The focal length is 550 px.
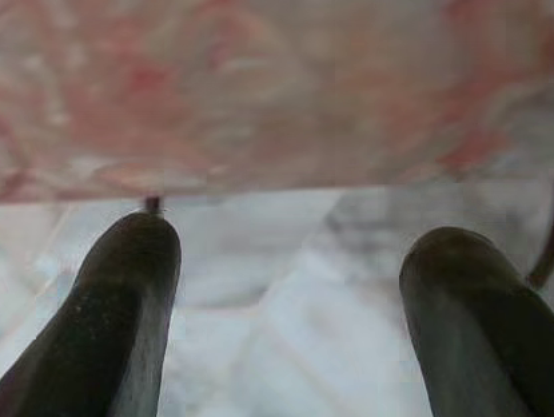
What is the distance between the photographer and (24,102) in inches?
14.10

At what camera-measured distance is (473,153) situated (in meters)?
0.446

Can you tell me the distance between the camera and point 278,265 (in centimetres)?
71.4

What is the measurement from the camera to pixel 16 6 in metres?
0.284

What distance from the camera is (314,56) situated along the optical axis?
332mm

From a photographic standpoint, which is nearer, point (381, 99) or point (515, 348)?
point (515, 348)

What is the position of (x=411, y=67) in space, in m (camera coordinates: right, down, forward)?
(0.084, -0.087, 0.345)

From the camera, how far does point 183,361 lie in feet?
2.201

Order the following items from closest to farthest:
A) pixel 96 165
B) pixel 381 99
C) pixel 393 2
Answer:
pixel 393 2 → pixel 381 99 → pixel 96 165

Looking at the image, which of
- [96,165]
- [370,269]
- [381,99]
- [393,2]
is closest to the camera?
[393,2]

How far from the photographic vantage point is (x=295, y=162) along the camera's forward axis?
0.447 meters

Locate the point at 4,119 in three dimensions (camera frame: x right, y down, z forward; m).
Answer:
(-0.193, -0.062, 0.374)

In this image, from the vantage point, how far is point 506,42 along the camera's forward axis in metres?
0.329

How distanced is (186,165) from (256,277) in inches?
11.76

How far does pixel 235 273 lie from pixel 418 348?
0.621 metres

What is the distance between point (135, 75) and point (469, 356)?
30.7 centimetres

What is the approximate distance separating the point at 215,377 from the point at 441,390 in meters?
0.612

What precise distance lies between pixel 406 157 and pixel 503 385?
39.4 cm

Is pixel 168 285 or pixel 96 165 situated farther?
pixel 96 165

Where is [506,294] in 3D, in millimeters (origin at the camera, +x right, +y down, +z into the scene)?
(33, 12, 78)

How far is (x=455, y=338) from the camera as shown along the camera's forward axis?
8.0cm

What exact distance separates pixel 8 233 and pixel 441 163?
61.1cm

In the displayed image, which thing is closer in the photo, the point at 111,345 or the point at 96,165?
the point at 111,345
